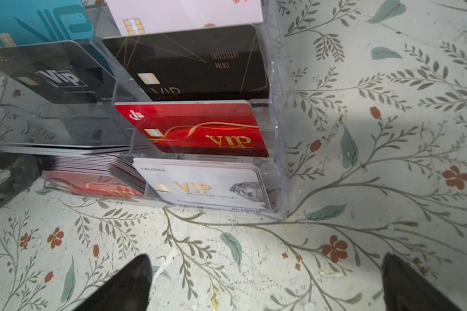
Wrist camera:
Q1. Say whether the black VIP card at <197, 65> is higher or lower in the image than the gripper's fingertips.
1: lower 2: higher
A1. 2

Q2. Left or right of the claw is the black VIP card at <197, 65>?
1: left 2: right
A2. 1

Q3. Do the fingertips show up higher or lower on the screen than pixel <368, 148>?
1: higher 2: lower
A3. 2

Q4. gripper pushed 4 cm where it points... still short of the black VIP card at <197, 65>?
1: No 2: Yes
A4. 2

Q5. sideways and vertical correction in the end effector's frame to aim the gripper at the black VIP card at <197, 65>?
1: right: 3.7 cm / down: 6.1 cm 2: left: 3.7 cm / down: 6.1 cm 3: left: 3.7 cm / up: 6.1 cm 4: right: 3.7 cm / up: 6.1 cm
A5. 3

